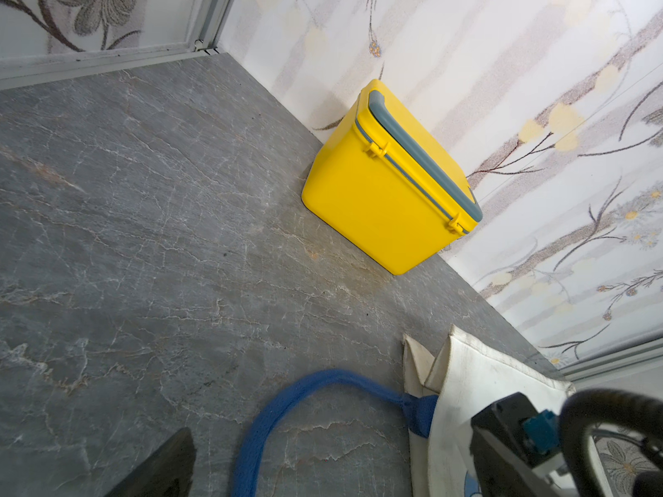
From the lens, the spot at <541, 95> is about 486 mm away.
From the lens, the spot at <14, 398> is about 132 mm away.
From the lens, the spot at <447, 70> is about 484 mm away.
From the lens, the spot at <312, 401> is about 229 mm away.
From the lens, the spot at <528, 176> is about 577 mm away.
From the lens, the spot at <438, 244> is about 399 mm away.
